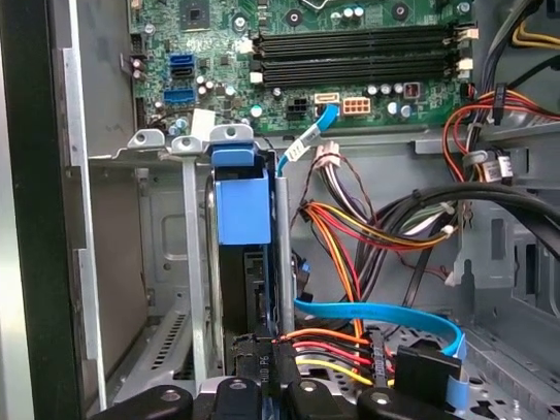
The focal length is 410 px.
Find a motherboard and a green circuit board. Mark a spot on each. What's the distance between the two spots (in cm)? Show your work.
Motherboard: pixel (258, 38), depth ≈ 28.0 cm
Green circuit board: pixel (210, 34), depth ≈ 29.7 cm
Offset in the image plane ≈ 3.5 cm
Depth offset = 29.7 − 28.0 = 1.7 cm
Distance = √(offset in the image plane² + depth offset²) = √(3.5² + 1.7²) = 3.9 cm
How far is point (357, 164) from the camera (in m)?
0.309
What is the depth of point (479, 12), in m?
0.296
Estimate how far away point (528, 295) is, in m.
0.301
